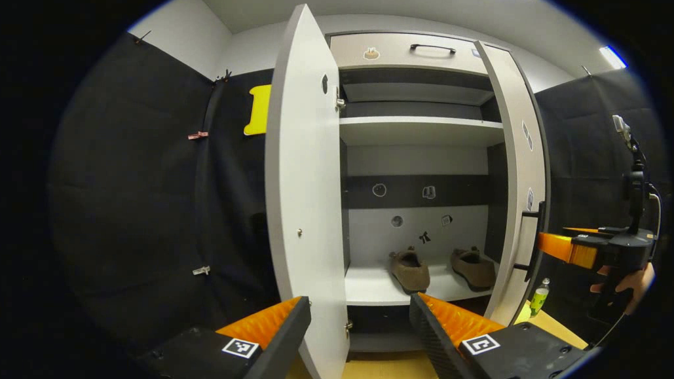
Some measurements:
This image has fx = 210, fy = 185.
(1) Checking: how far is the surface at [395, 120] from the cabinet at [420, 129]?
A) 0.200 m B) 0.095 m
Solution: B)
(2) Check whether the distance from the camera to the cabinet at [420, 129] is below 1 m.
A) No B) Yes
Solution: B)
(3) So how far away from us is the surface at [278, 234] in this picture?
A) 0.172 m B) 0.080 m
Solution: A)
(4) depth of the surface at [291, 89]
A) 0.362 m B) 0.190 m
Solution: B)
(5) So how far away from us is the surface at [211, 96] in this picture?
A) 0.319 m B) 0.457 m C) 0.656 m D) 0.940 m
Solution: D)
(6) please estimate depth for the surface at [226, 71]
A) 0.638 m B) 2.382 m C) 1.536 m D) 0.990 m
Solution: D)
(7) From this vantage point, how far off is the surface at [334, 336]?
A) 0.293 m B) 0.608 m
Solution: A)
